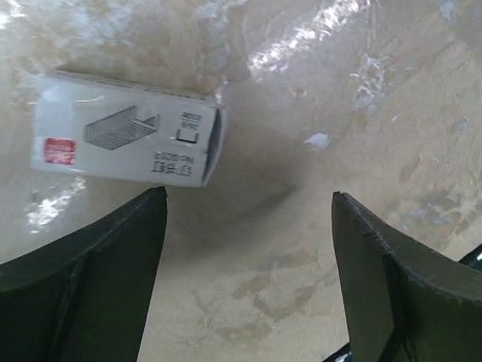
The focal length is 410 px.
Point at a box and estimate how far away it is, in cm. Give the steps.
Position in the image: (104, 128)
Edge pixels: (35, 118), (221, 142)
Size in the image = sqrt((221 - 35)**2 + (142 - 118)**2) = 188 px
True size ~ 6.1 cm
Depth = focal length * true size / size in the image = 410 * 6.1 / 188 = 13.3 cm
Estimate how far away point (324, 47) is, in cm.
15.7
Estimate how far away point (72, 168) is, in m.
0.129
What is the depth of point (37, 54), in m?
0.132
